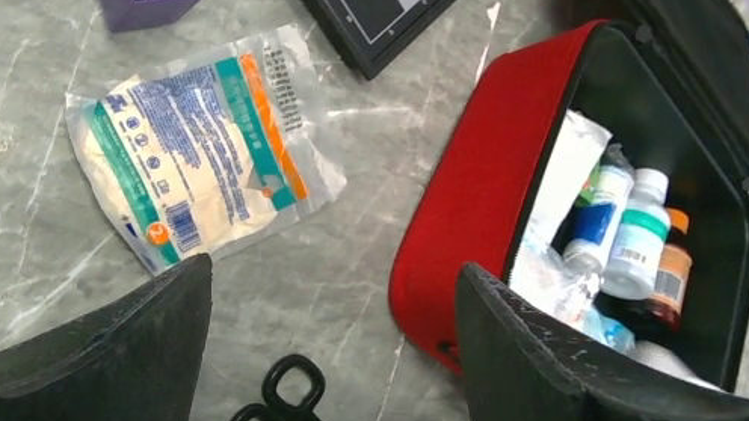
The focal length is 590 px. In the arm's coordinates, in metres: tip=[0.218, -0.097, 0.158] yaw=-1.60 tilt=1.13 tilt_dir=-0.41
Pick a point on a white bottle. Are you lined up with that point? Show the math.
White bottle: at (645, 225)
Spot straight below the gripper: (140, 270)
Offset right in the image ≈ 0.348 m
Offset up in the image ≈ 0.037 m
Image right, in the arm's axes = (cos(yaw), sin(yaw)) = (cos(-1.60), sin(-1.60)) = (-0.029, -1.000)
Image up, in the arm's axes = (-sin(yaw), cos(yaw)) = (1.000, -0.029)
Move = offset right × image right + offset up × image up = 0.348 × (-0.029, -1.000) + 0.037 × (1.000, -0.029) = (0.027, -0.349) m
Goal = tip + move = (0.218, -0.097) + (0.027, -0.349) = (0.245, -0.446) m
Length of the move = √(0.027² + (-0.349)²) = 0.350 m
Lined up (within 0.02 m)? 0.350 ≥ 0.02, so no
